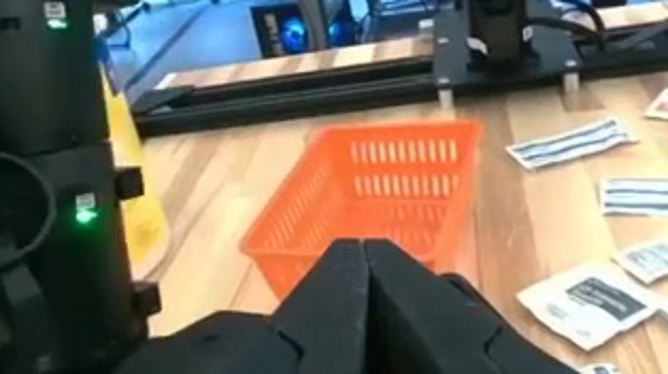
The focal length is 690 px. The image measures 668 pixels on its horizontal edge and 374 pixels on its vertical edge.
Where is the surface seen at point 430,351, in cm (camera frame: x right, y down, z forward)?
(1.0, 1.7, 7.1)

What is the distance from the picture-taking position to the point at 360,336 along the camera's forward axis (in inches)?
2.95

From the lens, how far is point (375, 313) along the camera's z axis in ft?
0.294

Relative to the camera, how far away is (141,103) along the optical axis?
2.450 ft

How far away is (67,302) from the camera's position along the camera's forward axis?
20.0 centimetres

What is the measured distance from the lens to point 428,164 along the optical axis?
18.80 inches

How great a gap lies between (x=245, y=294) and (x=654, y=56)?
40.8cm

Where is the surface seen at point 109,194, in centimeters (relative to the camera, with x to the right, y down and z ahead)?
(-7.2, 0.2, 21.7)

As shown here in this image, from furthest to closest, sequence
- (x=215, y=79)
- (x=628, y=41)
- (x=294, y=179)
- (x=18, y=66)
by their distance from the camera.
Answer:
(x=215, y=79), (x=628, y=41), (x=294, y=179), (x=18, y=66)

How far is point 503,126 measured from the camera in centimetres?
56.9

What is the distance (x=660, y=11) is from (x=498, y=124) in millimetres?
256

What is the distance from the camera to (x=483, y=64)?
0.626m

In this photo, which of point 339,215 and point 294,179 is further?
point 339,215

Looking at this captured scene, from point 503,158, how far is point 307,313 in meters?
0.467

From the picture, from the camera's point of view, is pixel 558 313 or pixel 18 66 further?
pixel 558 313

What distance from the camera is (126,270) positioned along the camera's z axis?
223 mm

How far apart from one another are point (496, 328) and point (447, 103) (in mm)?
558

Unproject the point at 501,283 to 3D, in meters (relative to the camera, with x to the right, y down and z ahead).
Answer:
(0.095, 0.055, 0.402)

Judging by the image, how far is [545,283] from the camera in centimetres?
39.3

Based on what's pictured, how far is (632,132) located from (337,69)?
30.2 centimetres

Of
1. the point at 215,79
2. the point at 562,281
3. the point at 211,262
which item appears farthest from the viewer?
the point at 215,79

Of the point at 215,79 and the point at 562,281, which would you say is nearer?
the point at 562,281

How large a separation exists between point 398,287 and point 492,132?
49.3 cm
